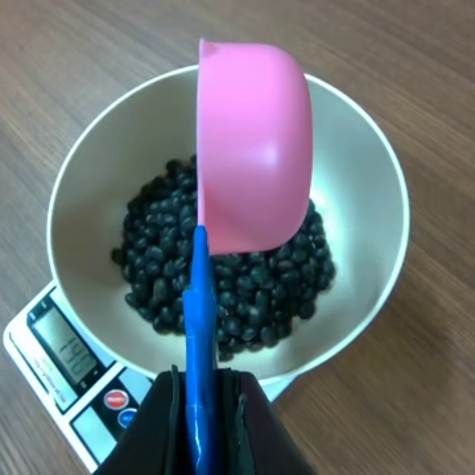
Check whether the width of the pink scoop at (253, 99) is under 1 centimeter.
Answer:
no
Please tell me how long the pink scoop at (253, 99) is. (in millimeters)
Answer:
66 millimeters
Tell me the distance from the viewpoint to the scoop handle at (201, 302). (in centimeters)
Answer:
8.9 centimeters
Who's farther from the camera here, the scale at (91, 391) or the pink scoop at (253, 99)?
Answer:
the scale
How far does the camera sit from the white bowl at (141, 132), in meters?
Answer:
0.248 meters
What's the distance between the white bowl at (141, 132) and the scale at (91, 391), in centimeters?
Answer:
15.7 centimeters
